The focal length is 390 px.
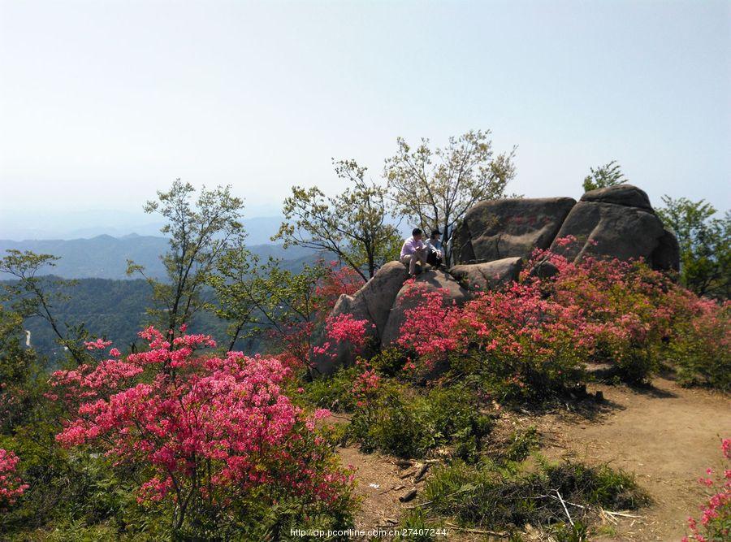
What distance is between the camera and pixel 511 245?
65.3 ft

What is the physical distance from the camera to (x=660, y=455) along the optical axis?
278 inches

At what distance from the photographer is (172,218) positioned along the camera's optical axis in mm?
30922

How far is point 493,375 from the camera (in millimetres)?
10641

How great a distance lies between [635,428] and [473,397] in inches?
133

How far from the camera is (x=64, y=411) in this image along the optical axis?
36.0 ft

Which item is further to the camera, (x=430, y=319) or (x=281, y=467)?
(x=430, y=319)

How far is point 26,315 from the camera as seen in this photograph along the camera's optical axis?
24.0 metres

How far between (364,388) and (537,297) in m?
5.95

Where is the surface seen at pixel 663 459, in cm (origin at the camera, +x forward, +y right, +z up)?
(691, 534, -337)

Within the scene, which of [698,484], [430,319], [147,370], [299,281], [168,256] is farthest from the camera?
[168,256]

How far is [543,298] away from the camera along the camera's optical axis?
15102 mm

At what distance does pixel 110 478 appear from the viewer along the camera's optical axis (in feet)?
23.7

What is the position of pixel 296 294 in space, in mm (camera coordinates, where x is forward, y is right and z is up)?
(18500, -3326, -1128)

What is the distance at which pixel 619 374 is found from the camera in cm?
1116

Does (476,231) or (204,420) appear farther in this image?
(476,231)

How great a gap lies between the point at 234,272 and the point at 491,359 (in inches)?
553

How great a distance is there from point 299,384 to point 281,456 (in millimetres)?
8823

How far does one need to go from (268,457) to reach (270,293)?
14340 millimetres

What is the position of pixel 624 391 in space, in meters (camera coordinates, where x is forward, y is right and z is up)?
(10.48, 7.02, -3.26)

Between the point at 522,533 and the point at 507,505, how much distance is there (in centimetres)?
50

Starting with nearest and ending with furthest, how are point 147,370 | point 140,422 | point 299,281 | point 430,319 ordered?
point 140,422
point 147,370
point 430,319
point 299,281

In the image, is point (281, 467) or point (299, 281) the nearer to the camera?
point (281, 467)
